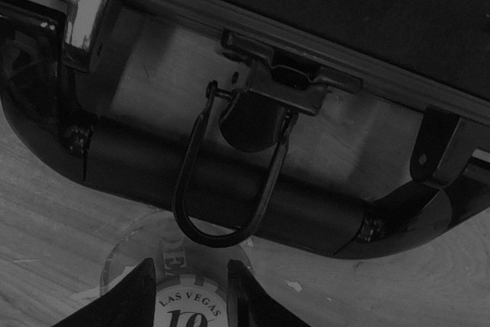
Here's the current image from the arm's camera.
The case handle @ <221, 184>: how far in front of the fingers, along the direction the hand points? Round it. 1 cm from the fingertips.
